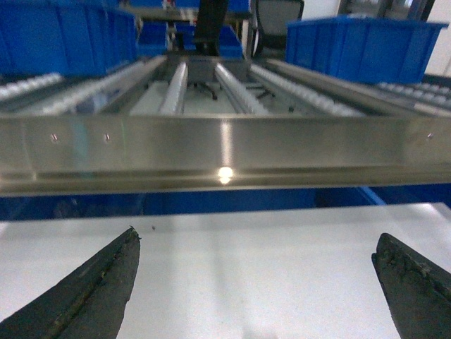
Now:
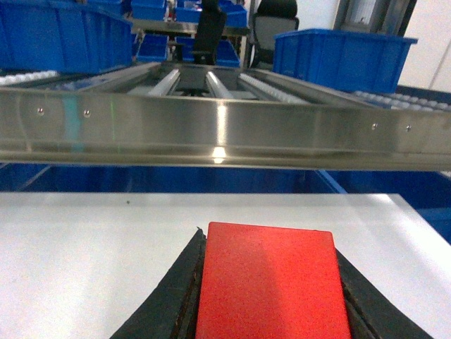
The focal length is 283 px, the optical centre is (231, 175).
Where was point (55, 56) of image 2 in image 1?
[57, 57]
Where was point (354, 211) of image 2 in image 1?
[399, 226]
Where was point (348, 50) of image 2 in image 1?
[372, 39]
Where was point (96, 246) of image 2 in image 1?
hidden
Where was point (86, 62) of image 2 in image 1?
[90, 63]
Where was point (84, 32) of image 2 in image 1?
[88, 31]
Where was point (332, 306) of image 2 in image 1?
on the gripper
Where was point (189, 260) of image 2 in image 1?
on the gripper
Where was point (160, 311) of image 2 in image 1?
on the gripper
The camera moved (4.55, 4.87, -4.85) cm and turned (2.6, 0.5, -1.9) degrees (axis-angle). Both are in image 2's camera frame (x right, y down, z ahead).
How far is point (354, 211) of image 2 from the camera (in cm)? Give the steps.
Match in image 1: (399, 226)
Lens distortion: small
Corrected for the turn = (399, 226) rotated by (-2.6, -0.5, 1.9) degrees = (395, 245)
Parallax in x = 395 - 354 = 41 px
Pixels from centre = 395 - 231 = 164 px
Depth = (focal length × move right - pixels from centre × move ahead) / parallax = (283 × 4.55 - 164 × (-4.85)) / 41 = (1287.65 - (-795.4)) / 41 = 2083.05 / 41 = 50.8 cm
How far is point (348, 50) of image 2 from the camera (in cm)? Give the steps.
Match in image 1: (372, 39)
Lens distortion: small
Corrected for the turn = (372, 39) rotated by (-2.6, -0.5, 1.9) degrees = (370, 60)
Parallax in x = 370 - 348 = 22 px
Pixels from centre = 370 - 231 = 139 px
Depth = (focal length × move right - pixels from centre × move ahead) / parallax = (283 × 4.55 - 139 × (-4.85)) / 22 = (1287.65 - (-674.15)) / 22 = 1961.8 / 22 = 89.2 cm
